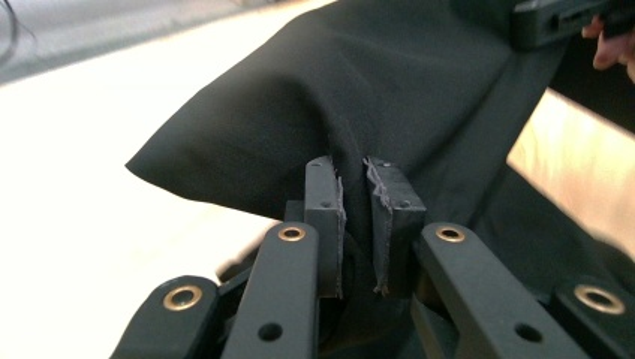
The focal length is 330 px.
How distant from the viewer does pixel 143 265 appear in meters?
0.203

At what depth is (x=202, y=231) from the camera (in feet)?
0.739

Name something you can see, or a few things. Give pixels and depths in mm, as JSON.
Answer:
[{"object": "cloth", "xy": [360, 90], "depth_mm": 140}]

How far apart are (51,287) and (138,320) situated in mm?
187

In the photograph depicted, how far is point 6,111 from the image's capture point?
253 millimetres

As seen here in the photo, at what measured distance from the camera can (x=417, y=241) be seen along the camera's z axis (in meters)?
0.081

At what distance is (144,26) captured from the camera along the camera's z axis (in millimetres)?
1452

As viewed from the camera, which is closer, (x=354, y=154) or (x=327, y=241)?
(x=327, y=241)

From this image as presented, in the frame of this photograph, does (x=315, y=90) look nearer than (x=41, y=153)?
Yes

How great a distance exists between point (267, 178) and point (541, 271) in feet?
0.795

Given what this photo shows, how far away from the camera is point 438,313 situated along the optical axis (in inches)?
2.71

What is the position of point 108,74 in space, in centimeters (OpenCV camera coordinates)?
(-19.5, -9.9, 30.1)

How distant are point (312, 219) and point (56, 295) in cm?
18.9

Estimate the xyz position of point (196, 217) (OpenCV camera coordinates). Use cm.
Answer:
(-8.6, 2.7, 23.0)

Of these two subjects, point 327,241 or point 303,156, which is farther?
point 303,156

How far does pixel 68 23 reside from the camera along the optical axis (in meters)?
1.347

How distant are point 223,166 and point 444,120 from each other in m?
0.108

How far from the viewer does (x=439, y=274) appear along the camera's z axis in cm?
6.2
